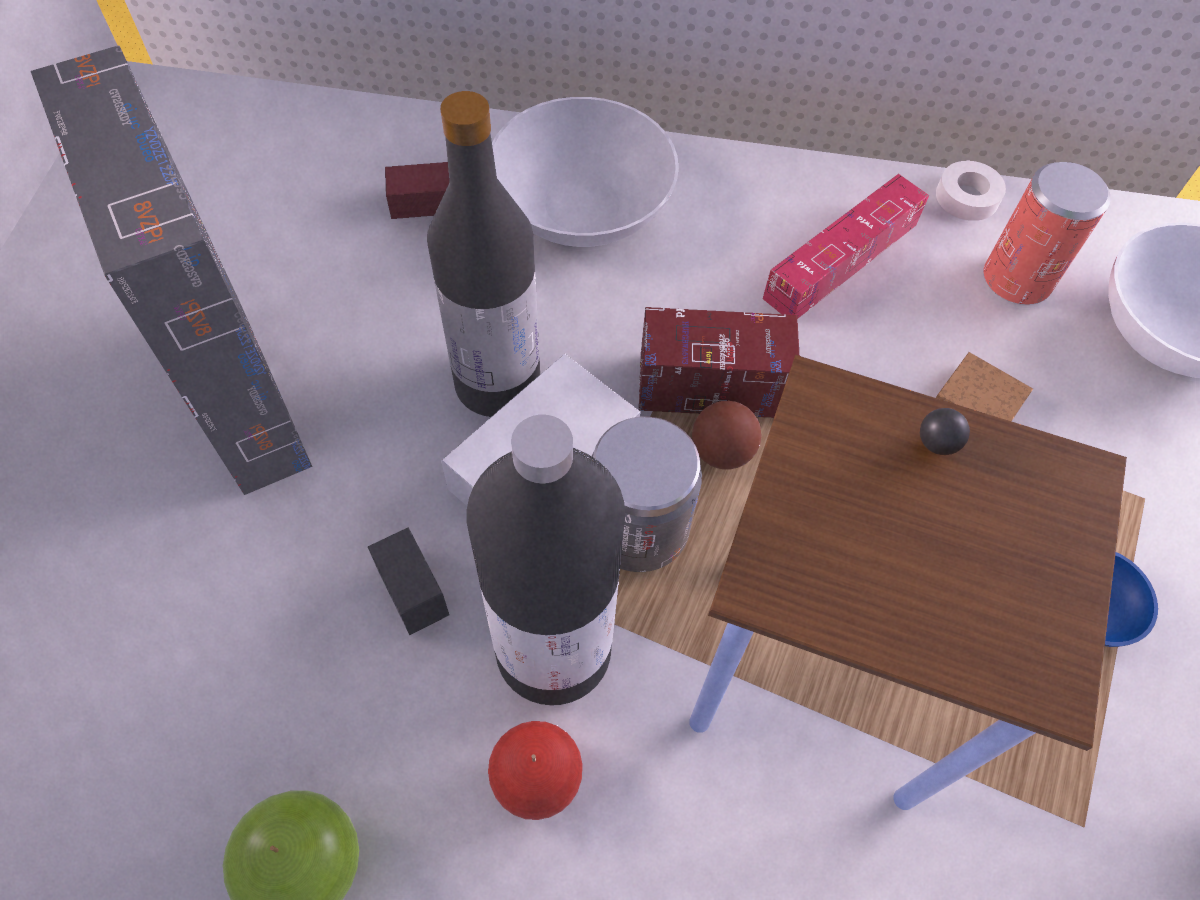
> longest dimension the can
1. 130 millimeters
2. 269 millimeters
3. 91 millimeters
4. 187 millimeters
1. 130 millimeters
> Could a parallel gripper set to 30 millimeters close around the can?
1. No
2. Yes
1. No
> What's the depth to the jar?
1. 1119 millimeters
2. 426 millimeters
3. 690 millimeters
3. 690 millimeters
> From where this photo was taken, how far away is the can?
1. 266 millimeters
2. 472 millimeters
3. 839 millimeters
3. 839 millimeters
